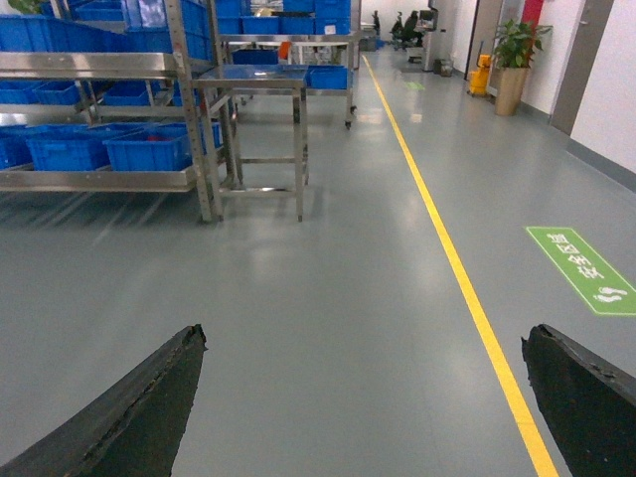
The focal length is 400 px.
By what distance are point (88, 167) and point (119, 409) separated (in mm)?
2344

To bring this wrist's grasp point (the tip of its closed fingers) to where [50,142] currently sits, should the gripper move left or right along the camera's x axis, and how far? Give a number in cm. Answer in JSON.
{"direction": "left", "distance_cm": 138.2}

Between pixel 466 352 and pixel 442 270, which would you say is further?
pixel 442 270

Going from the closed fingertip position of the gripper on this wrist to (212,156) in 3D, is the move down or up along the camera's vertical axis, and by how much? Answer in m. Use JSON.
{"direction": "up", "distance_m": 0.512}

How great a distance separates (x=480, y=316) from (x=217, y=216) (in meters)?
1.528

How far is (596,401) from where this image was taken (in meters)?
0.078

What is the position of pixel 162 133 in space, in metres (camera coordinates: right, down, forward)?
(-0.966, -0.685, 2.380)

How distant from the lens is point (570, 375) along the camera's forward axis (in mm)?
84

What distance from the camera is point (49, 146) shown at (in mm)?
2003

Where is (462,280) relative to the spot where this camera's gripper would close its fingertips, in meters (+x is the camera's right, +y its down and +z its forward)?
(0.621, 0.127, 1.714)

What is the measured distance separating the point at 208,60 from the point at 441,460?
2422 mm

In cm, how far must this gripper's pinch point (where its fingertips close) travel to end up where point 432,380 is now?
134.7

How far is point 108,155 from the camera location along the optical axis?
78.58 inches

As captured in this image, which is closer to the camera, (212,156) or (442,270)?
(442,270)

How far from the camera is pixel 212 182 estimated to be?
2201 mm

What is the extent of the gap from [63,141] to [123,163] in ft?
1.043

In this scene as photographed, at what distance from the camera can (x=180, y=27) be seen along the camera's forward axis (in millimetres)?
1768

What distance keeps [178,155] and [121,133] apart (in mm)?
556

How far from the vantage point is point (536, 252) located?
2.031 meters

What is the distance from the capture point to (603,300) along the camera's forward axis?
170.4 centimetres

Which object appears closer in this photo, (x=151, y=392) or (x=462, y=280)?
(x=151, y=392)

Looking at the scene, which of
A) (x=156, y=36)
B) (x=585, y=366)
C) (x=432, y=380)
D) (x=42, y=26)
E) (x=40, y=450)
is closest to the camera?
(x=40, y=450)

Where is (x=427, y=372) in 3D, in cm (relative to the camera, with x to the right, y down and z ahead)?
(35.4, 42.5, 136.1)

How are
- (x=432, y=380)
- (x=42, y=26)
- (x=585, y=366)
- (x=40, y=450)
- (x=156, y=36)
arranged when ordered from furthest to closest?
(x=156, y=36), (x=42, y=26), (x=432, y=380), (x=585, y=366), (x=40, y=450)

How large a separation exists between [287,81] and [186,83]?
47.8cm

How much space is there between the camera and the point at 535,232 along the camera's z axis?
222.3cm

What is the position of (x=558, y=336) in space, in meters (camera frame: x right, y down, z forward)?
(0.057, 0.022, 0.096)
